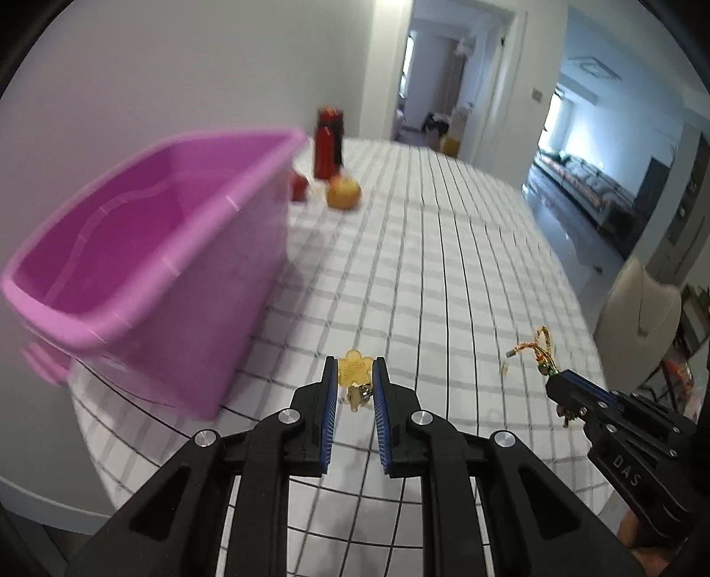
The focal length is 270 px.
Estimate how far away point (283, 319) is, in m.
0.333
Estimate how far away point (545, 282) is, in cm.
46.3
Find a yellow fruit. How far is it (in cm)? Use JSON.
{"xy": [344, 191], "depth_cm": 50.0}
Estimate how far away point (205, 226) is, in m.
0.136
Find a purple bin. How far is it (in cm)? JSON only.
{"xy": [147, 249], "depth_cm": 32.0}
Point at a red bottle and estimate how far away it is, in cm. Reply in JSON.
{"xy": [327, 144], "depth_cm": 57.4}
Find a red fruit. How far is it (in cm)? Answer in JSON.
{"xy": [298, 187], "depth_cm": 51.2}
